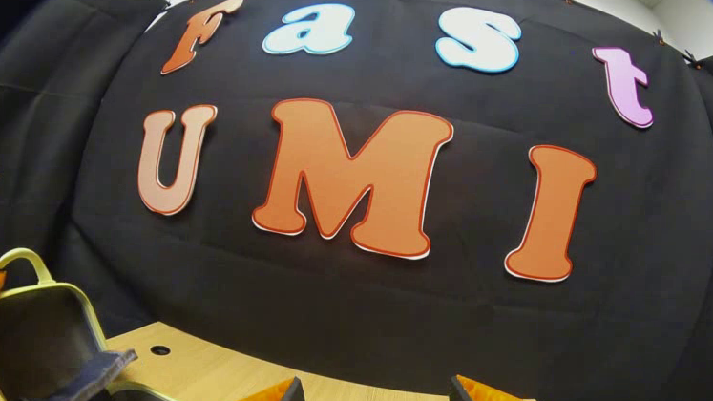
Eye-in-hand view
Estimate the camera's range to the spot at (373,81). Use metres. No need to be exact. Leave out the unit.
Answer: 0.59
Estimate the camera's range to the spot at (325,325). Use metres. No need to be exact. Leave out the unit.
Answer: 0.60
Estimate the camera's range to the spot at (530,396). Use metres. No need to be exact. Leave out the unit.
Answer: 0.50
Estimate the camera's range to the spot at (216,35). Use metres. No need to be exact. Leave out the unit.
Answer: 0.70
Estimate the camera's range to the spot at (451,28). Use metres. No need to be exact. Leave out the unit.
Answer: 0.56
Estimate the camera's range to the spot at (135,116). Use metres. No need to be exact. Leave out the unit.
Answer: 0.73
